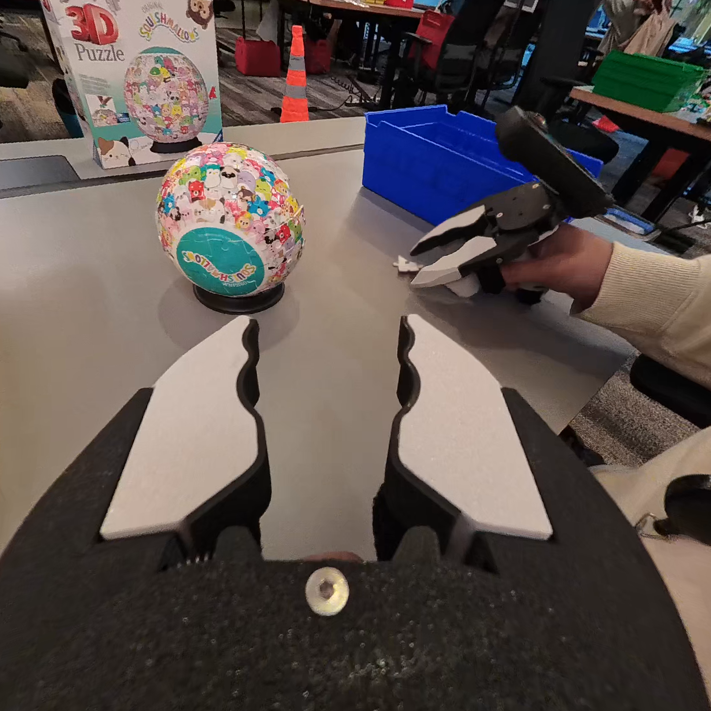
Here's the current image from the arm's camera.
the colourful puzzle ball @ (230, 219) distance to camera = 25.2 centimeters
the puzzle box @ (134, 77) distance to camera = 43.6 centimeters
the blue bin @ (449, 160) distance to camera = 45.3 centimeters
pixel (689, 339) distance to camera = 32.5 centimeters
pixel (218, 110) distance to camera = 53.3 centimeters
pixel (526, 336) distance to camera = 38.7 centimeters
